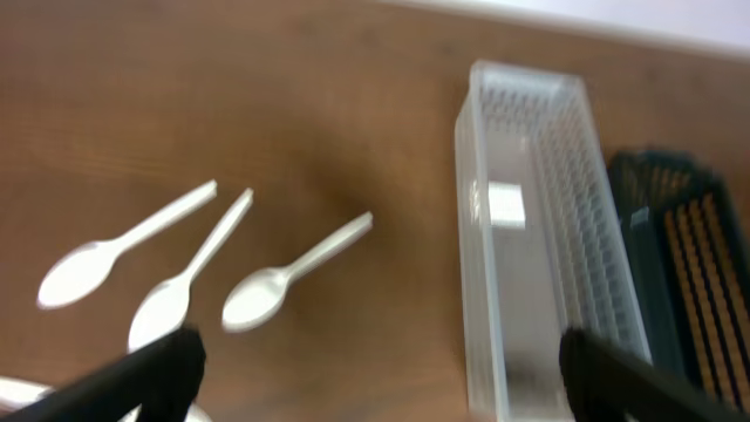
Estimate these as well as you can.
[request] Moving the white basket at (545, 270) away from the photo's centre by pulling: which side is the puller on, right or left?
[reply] Right.
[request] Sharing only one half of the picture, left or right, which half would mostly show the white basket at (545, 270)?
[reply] Right.
